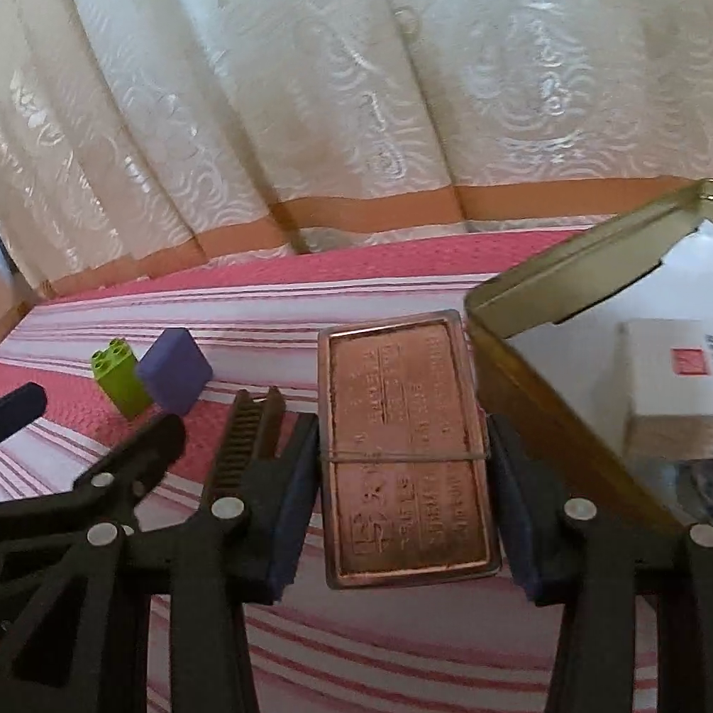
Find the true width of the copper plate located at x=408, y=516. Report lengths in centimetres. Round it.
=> 4 centimetres
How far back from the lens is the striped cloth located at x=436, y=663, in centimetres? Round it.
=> 11 centimetres
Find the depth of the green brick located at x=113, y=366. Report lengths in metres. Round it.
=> 0.23 metres
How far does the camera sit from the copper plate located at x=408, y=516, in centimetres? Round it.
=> 9 centimetres
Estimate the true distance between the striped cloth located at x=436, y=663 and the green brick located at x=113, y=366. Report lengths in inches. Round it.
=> 9 inches
